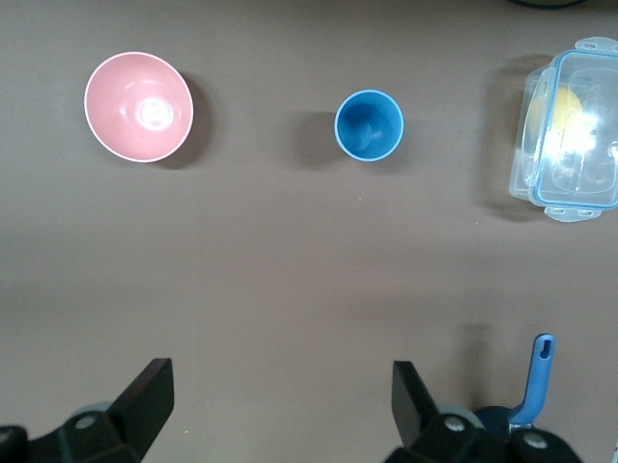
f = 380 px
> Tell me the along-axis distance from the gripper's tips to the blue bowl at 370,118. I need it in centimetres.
38.5
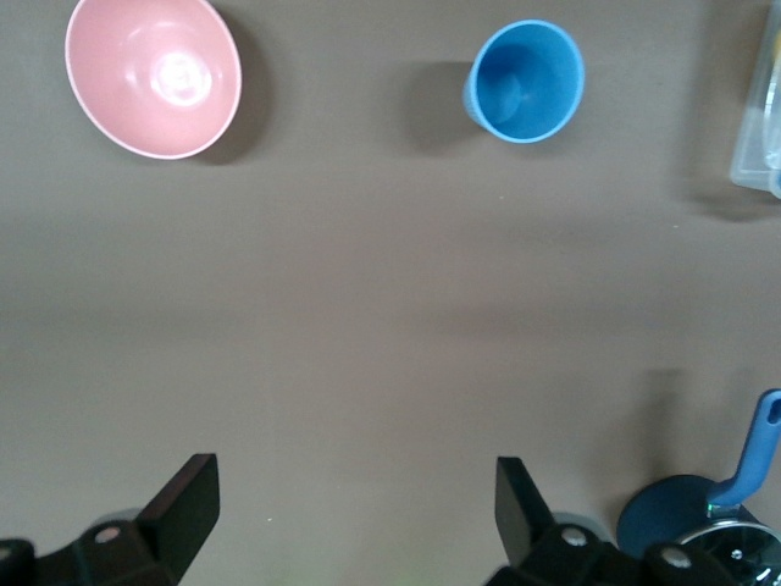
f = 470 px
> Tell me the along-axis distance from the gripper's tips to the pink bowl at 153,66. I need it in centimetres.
28.2
